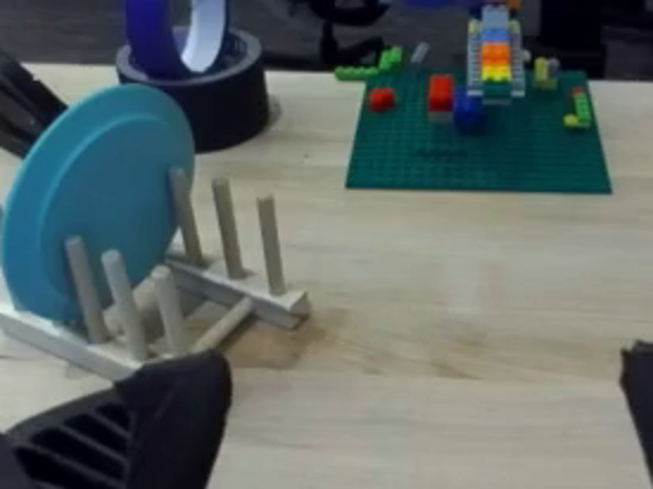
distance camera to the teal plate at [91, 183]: 38.1 centimeters
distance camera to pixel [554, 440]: 36.0 centimeters
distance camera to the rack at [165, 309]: 40.4 centimeters
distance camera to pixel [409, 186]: 52.5 centimeters
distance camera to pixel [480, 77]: 49.6 centimeters
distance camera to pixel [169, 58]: 54.0 centimeters
